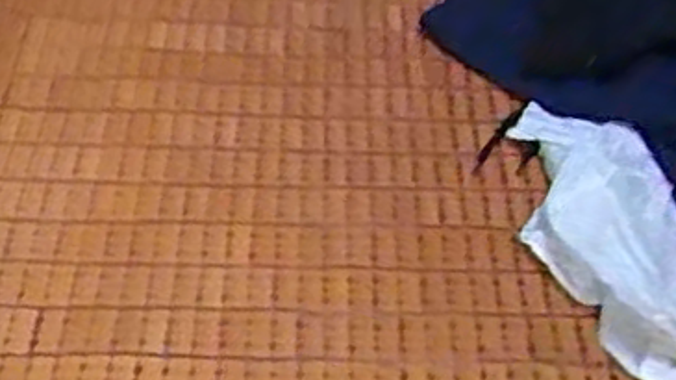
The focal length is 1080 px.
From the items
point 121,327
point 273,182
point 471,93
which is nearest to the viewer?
point 121,327

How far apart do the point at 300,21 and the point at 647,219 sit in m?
0.31

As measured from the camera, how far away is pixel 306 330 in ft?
1.96

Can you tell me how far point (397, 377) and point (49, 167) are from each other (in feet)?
0.85

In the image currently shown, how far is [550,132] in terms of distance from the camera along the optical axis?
708 mm

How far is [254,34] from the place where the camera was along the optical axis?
78.7 cm

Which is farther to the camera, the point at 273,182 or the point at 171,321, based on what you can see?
the point at 273,182

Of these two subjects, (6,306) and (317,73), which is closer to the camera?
(6,306)

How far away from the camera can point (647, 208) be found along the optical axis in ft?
2.07

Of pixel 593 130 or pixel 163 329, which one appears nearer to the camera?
pixel 163 329

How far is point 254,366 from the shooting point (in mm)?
577

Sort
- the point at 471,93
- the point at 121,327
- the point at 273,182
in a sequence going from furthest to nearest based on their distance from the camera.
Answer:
1. the point at 471,93
2. the point at 273,182
3. the point at 121,327

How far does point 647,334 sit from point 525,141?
172mm

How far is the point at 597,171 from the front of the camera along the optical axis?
0.66 m

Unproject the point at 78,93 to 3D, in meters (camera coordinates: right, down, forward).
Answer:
(-0.175, -0.065, 0.727)

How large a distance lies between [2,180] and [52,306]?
10.9cm

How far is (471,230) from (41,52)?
323 millimetres

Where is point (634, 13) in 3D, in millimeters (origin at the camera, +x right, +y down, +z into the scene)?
(211, -125, 764)

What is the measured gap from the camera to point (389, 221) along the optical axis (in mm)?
662

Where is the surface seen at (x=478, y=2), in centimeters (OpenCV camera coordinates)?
(10.6, -14.1, 80.9)

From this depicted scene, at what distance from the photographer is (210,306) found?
601mm

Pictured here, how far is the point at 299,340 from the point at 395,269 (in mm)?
78

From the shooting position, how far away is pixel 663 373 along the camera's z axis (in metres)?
0.59
